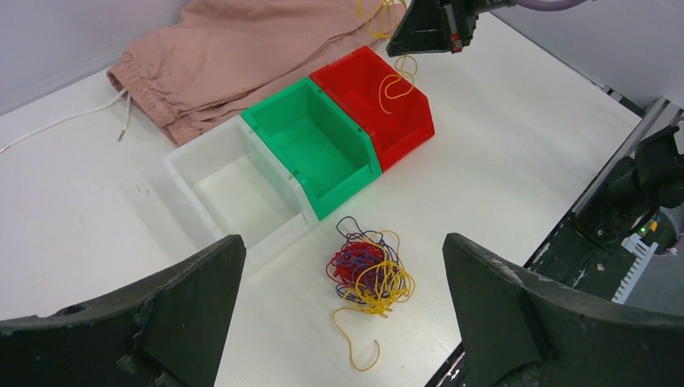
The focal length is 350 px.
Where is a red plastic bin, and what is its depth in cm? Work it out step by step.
Location: (350, 78)
Edges: (345, 56), (415, 148)
Size in pixels = sqrt((415 - 345)**2 + (148 - 56)**2) = 116 px
True size ~ 18.2 cm
Distance = focal length * true size / size in pixels = 350 * 18.2 / 116 = 54.9 cm
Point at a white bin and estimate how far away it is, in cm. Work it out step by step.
Location: (240, 189)
Edges: (199, 136), (283, 248)
Size in pixels = sqrt((283 - 199)**2 + (248 - 136)**2) = 140 px
True size ~ 18.5 cm
Distance = focal length * true size / size in pixels = 350 * 18.5 / 140 = 46.2 cm
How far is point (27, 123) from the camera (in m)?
0.527
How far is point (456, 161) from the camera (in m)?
0.576
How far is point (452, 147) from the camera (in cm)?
58.9
